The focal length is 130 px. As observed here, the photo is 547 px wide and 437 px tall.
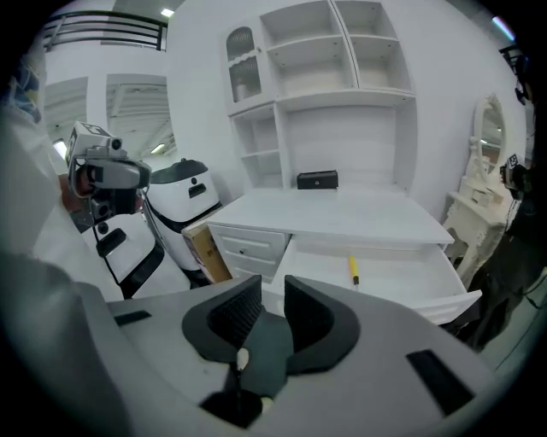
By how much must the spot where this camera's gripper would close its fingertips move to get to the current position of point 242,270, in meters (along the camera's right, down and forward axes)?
(-0.166, 0.241, 0.540)

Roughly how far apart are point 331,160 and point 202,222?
2.869ft

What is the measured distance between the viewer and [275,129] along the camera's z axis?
0.773 m

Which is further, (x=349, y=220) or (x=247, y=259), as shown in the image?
(x=247, y=259)

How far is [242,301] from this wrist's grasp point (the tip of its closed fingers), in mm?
33

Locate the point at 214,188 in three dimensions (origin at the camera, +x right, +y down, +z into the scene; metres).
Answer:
(-0.521, -0.241, 1.037)

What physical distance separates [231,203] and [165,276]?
0.603m

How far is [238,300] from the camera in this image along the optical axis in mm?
74

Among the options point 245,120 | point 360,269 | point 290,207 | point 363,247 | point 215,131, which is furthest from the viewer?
point 215,131

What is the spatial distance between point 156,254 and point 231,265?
448 mm

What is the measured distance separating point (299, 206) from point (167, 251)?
44.43 inches

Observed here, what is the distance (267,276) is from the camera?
1.932 feet

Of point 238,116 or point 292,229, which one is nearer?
point 292,229

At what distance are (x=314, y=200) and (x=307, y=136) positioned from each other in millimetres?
443

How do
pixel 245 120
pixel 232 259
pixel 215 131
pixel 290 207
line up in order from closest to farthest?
1. pixel 290 207
2. pixel 232 259
3. pixel 245 120
4. pixel 215 131

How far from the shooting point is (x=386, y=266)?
332 mm

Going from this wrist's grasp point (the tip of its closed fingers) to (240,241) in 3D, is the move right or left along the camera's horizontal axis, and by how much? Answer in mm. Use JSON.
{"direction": "left", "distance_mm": 135}

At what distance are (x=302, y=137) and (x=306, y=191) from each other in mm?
360

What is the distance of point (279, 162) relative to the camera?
2.881 feet

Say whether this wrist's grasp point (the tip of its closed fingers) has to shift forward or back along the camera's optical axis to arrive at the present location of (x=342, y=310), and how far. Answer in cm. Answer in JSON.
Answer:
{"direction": "back", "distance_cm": 5.3}

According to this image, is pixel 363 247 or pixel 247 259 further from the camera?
pixel 247 259

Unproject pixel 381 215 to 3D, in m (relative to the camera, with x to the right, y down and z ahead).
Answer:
(0.388, -0.002, 0.390)

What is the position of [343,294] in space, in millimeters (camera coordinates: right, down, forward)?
(43, 50, 69)

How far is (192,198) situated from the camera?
0.831 m

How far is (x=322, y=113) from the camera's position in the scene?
61.8 centimetres

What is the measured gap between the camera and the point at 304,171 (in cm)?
83.3

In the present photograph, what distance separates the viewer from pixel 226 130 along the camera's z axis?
92.6cm
